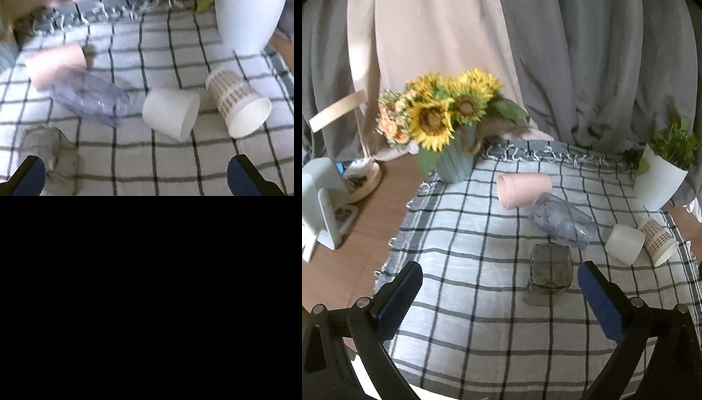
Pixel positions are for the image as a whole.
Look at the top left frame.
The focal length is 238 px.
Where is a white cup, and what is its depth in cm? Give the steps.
Position in the image: (171, 112)
Opposite edges: (162, 134), (177, 88)
Apparent size = √((177 - 162)² + (134 - 88)²) = 48 px
Actual size ≈ 6.5 cm
Distance = focal length × actual size / apparent size = 238 × 6.5 / 48 = 32.2 cm
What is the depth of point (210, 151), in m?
0.317
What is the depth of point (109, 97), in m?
0.330
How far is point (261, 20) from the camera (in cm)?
35.5
